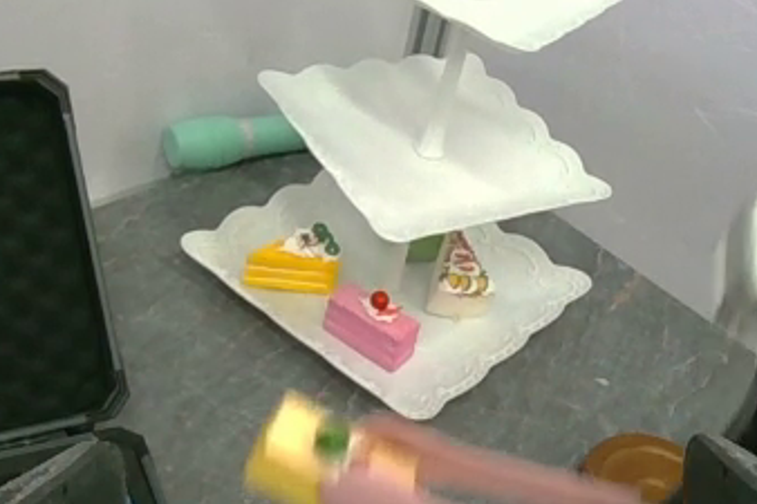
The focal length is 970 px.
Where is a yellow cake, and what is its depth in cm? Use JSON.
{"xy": [294, 265], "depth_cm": 73.2}
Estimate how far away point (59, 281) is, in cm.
57.1
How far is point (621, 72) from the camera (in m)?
0.866
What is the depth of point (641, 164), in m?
0.887
